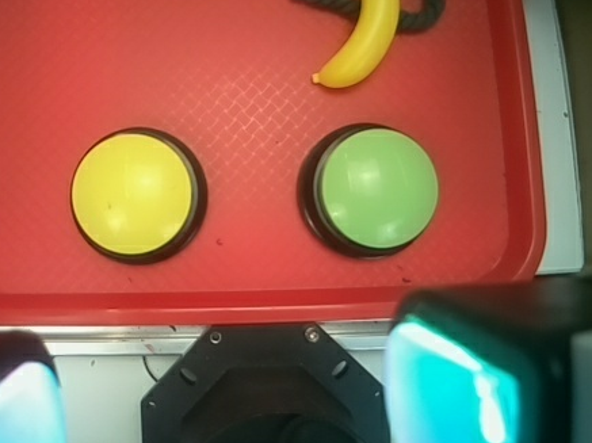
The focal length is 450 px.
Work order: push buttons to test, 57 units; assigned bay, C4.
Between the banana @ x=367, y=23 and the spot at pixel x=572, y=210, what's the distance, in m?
About 0.201 meters.
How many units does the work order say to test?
The work order says to test 57 units.
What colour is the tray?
Red
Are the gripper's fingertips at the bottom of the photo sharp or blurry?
Blurry
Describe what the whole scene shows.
A tray holds two round dome-shaped buttons, one yellow and one green, sitting side by side. A banana lies near the top edge, next to a piece of dark rope. Parts of the gripper show along the bottom of the photo.
